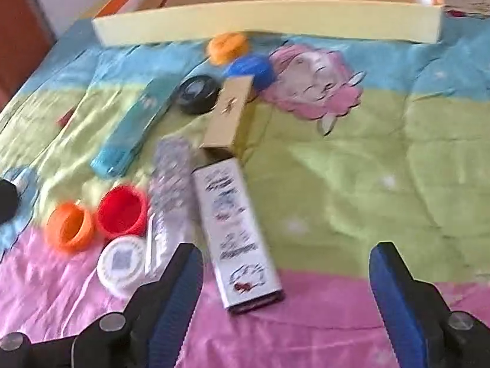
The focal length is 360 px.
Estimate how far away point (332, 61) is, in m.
0.25
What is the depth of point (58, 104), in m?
0.26
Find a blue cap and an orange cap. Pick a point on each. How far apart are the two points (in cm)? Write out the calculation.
Blue cap: at (257, 66), depth ≈ 23.6 cm
Orange cap: at (224, 47), depth ≈ 25.8 cm
Offset in the image plane ≈ 3.4 cm
Depth offset = 25.8 - 23.6 = 2.2 cm
Straight-line distance = √(offset in the image plane² + depth offset²) = √(3.4² + 2.2²) = 4.0 cm
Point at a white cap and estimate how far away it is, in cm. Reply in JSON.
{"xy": [122, 264], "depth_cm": 15.3}
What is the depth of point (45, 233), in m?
0.18
